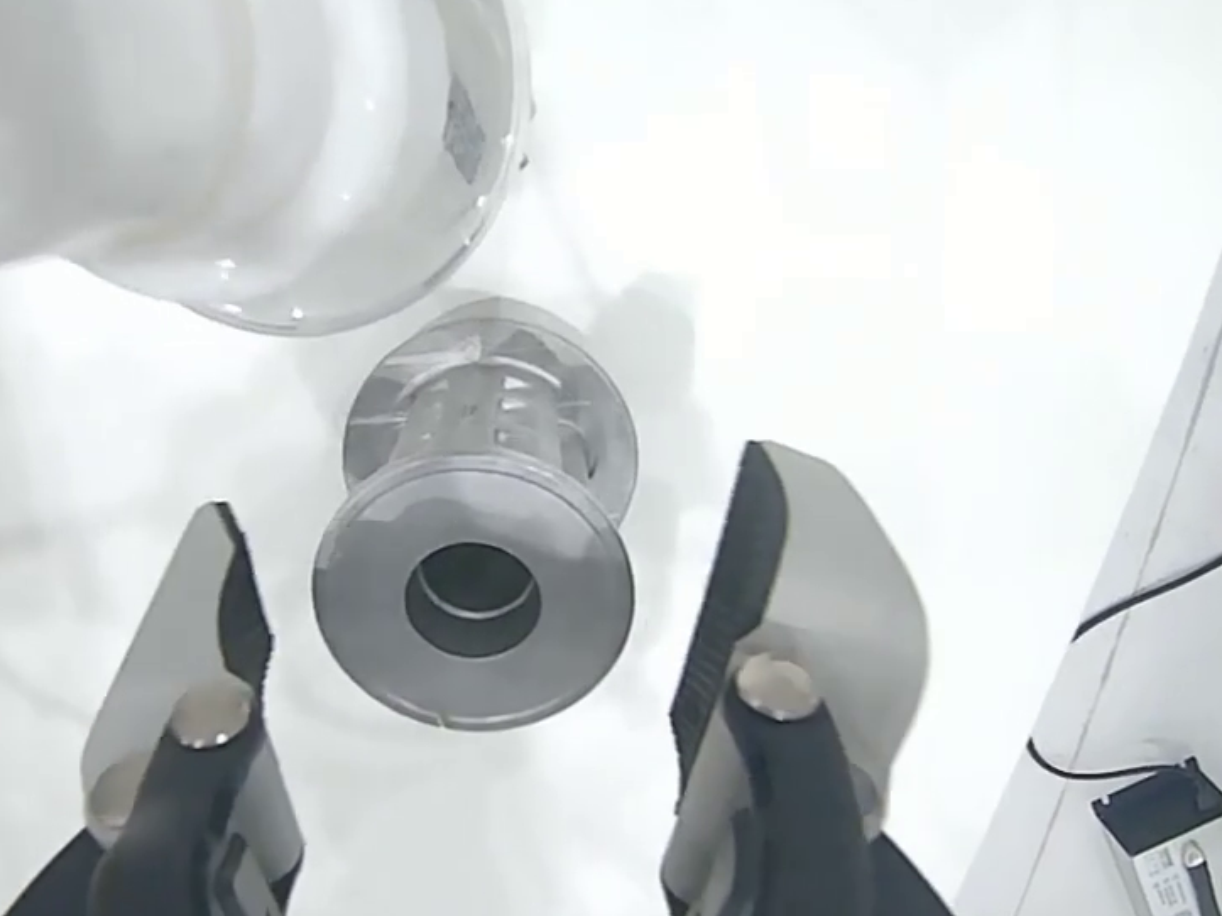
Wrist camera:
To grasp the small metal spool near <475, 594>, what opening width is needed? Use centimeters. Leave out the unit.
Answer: 3.8
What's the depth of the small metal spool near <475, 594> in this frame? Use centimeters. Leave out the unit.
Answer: 11.9
